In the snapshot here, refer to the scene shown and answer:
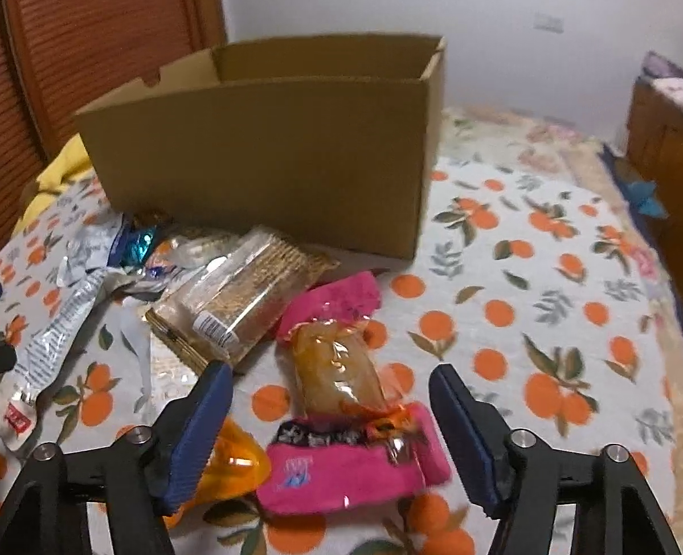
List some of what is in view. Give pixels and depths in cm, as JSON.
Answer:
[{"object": "pink wrapper", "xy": [351, 461], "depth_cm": 12.1}]

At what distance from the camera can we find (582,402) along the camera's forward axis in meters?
0.15

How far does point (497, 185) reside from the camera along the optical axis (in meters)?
0.30

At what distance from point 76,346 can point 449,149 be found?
104.8 centimetres

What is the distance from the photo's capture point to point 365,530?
0.400 feet

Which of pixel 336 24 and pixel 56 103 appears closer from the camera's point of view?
pixel 56 103

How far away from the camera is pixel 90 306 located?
20.4cm

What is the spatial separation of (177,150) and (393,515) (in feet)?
0.85

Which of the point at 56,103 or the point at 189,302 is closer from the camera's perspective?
the point at 189,302

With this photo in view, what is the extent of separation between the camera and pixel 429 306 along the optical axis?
0.21 m

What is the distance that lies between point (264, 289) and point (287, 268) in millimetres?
19

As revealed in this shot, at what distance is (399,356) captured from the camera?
7.29 inches

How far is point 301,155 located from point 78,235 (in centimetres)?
23.4

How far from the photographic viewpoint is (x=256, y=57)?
37.2 cm

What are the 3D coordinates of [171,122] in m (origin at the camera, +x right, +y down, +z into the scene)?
(-0.117, -0.107, 0.204)

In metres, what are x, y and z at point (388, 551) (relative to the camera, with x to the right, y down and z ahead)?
(0.021, 0.116, 0.114)

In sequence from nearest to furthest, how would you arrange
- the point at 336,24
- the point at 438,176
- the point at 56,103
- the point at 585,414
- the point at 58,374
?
the point at 585,414, the point at 58,374, the point at 438,176, the point at 56,103, the point at 336,24

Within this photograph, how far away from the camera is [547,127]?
108.4 cm
